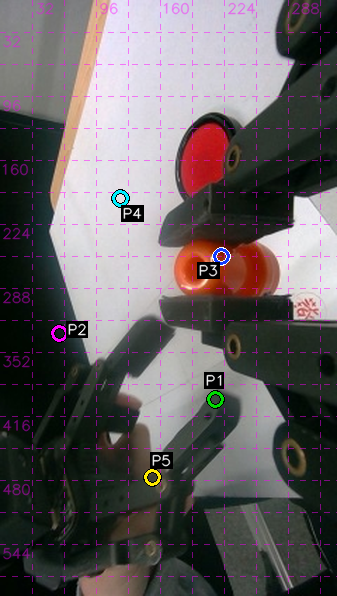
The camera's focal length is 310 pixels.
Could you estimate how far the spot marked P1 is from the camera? 13.5 cm.
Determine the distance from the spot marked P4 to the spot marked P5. 30.9 cm.
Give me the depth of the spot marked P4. 36.7 cm.
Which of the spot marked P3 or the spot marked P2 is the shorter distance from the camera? The spot marked P3.
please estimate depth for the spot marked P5 13.8 cm.
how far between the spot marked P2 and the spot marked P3 64.6 cm.
